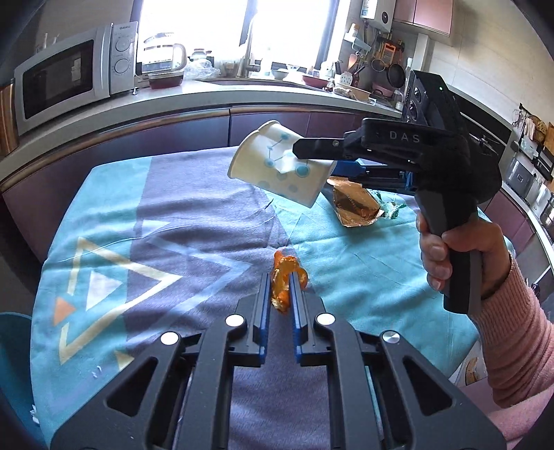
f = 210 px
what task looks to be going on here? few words Clearing items off a table
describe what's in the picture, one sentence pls A kitchen table with a blue and purple geometric cloth has crumpled wrappers on it, while a hand on the right holds a black gripper tool near a tilted white cup, with a microwave and a counter behind.
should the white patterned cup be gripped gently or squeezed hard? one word Gently
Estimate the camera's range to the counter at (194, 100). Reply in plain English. Approximately 0.447 meters.
